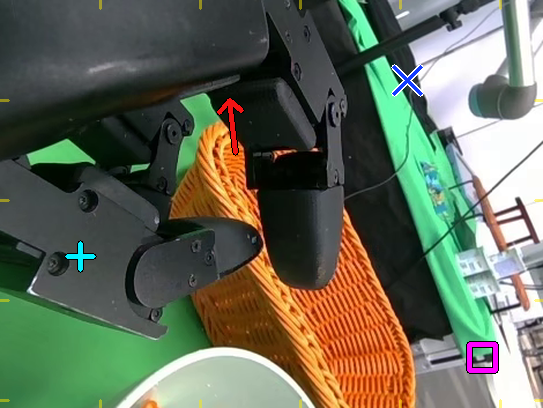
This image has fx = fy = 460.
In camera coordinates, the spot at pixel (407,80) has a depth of 124.9 centimetres.
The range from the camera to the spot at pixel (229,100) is 12.3 centimetres.
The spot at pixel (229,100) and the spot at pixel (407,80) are 123.4 centimetres apart.
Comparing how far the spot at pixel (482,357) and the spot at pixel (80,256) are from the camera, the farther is the spot at pixel (482,357).
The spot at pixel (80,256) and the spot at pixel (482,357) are 115.0 centimetres apart.
